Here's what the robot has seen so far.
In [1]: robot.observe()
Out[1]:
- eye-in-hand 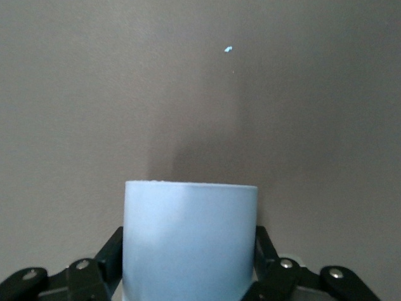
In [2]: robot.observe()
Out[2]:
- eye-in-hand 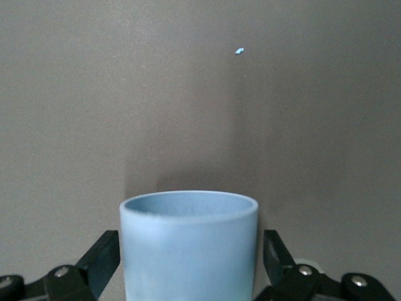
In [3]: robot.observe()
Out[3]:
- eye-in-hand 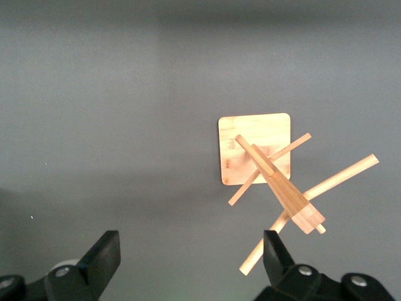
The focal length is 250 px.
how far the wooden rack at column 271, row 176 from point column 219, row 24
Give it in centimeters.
about 36.1cm
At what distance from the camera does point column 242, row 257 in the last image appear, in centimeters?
about 63.1cm
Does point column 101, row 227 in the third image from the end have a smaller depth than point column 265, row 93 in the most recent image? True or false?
true
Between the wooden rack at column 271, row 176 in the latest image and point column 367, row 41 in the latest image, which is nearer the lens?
the wooden rack at column 271, row 176 in the latest image
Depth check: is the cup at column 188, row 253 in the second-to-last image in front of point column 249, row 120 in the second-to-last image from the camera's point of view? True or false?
true
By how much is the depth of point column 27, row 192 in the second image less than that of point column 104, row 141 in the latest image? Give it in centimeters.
40.3cm
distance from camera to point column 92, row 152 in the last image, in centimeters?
about 58.9cm
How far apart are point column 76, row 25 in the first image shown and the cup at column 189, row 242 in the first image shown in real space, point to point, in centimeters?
about 20.9cm
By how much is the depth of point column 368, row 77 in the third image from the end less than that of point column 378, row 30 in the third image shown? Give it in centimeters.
30.3cm
